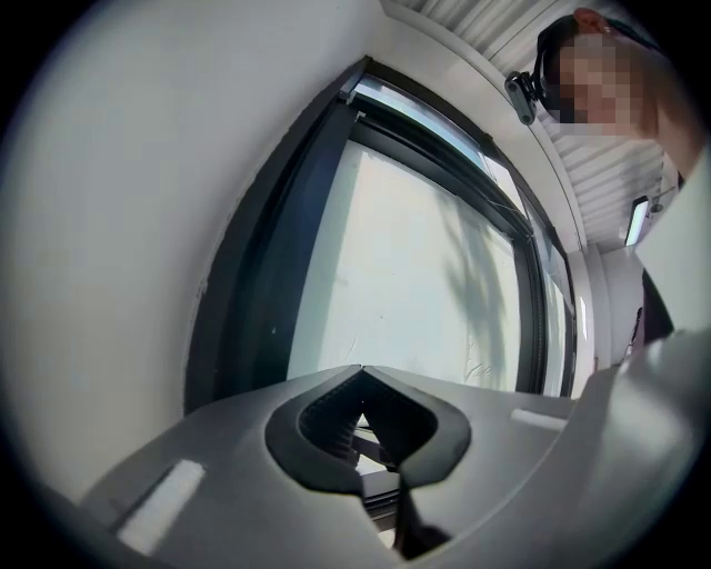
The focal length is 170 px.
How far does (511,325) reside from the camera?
1.535ft

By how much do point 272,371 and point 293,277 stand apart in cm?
9.4

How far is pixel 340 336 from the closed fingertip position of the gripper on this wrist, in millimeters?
151

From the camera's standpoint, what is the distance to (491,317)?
1.374 feet

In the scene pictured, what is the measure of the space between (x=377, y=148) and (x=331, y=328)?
1.469 feet

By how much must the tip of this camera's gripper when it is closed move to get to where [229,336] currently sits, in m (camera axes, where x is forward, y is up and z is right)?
(0.016, 0.005, -0.124)

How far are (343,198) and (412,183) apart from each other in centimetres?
21.7

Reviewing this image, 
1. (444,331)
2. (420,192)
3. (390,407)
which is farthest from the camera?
(420,192)

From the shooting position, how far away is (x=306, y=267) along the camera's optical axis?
0.170 m

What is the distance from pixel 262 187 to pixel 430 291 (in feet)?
1.125

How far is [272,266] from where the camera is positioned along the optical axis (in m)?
0.158

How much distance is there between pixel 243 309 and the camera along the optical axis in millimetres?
139

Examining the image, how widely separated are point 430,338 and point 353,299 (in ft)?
0.593

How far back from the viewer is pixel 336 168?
0.213 m

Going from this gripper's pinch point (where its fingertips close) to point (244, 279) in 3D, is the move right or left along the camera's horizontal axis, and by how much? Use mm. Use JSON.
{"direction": "left", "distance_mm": 116}

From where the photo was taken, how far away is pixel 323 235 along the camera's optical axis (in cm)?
27.8

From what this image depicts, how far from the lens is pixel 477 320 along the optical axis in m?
0.387

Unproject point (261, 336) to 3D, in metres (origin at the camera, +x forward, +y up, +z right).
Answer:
(0.139, -0.050, -0.089)

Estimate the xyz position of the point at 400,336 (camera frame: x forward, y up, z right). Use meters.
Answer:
(0.291, -0.097, 0.077)

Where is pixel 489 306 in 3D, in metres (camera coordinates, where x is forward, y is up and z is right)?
(0.423, -0.070, 0.392)

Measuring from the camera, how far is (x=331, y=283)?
10.48 inches

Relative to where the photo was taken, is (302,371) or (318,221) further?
(302,371)

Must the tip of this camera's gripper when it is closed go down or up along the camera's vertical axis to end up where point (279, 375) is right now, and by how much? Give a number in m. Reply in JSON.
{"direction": "down", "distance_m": 0.033}

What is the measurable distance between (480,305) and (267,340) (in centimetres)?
50.2

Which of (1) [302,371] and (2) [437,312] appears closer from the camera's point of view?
(1) [302,371]

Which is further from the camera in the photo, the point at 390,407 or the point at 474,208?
the point at 474,208

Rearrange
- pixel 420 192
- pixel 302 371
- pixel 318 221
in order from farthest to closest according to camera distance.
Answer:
pixel 420 192 > pixel 302 371 > pixel 318 221
